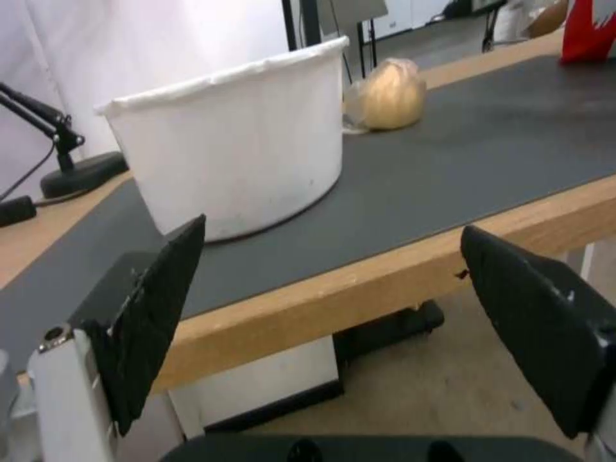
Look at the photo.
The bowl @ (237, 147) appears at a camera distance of 0.23 m.
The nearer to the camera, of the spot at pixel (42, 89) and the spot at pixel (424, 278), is the spot at pixel (424, 278).
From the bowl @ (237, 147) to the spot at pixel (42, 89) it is 0.79 m.
